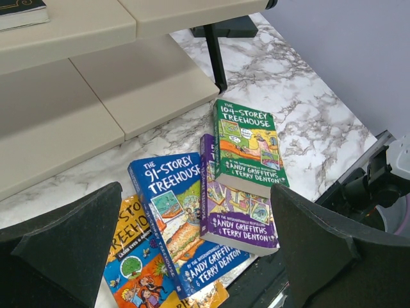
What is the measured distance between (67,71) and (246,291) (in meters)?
0.479

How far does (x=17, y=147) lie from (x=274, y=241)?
1.335 feet

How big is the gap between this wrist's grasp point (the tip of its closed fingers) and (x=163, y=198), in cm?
22.0

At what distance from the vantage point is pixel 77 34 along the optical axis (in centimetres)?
21.5

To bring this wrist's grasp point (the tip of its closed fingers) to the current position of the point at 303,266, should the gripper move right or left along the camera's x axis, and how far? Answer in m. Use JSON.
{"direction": "right", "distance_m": 0.045}

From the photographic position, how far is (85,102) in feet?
1.381

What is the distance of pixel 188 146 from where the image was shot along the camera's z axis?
47.9 cm

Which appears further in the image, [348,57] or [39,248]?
[348,57]

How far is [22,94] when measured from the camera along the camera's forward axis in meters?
0.391

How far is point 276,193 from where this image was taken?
0.137 metres

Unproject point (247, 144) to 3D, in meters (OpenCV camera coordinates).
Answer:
(0.074, -0.023, 0.467)

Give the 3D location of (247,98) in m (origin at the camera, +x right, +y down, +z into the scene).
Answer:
(0.097, -0.140, 0.600)

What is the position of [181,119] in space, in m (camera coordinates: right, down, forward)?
(-0.052, -0.075, 0.504)

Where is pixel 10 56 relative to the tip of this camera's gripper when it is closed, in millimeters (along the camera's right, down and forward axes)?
(-144, -96, 41)

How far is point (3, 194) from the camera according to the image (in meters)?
0.325

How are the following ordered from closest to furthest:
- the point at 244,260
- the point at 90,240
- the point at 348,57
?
the point at 90,240 → the point at 244,260 → the point at 348,57

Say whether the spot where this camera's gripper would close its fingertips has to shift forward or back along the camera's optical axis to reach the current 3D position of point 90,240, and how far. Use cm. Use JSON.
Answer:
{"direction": "back", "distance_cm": 4.0}

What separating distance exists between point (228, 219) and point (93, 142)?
0.794 ft

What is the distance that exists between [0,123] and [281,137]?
51.9cm

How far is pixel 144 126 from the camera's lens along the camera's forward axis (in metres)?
0.441

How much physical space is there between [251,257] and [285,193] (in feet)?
1.099

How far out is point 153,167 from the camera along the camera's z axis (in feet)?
1.244

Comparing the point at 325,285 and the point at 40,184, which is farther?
the point at 40,184

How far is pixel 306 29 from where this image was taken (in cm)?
75.6

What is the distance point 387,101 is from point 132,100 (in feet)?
2.225

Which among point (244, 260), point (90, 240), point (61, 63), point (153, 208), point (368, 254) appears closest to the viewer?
point (368, 254)

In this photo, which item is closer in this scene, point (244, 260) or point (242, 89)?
point (244, 260)
